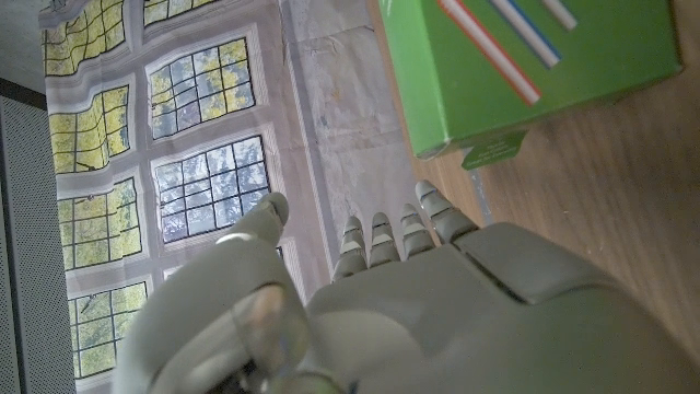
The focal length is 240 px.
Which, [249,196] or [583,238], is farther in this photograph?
[249,196]

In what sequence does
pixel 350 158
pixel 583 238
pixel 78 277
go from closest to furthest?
pixel 583 238 < pixel 350 158 < pixel 78 277

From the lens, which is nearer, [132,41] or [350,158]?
[350,158]

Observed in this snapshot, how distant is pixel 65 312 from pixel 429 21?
88.1 cm

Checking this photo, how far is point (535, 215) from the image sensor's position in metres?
0.17

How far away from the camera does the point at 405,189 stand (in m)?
0.50

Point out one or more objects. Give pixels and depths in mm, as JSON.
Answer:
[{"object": "package", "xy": [525, 66], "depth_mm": 81}]

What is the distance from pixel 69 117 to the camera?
2.161ft

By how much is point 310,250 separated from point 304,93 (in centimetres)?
31.1

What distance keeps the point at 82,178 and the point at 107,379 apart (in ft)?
1.48

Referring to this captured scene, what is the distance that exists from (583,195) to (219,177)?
57.2cm

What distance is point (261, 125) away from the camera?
53.3 cm

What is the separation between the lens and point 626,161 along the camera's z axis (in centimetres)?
10.2

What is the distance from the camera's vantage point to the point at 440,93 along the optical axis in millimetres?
84

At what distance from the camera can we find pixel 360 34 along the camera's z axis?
1.775 feet

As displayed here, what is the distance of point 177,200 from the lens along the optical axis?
1.790ft

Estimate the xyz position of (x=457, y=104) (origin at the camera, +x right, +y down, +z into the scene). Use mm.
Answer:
(39, -31, 84)

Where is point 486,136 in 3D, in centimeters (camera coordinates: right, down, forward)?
(5.3, -2.3, 9.1)
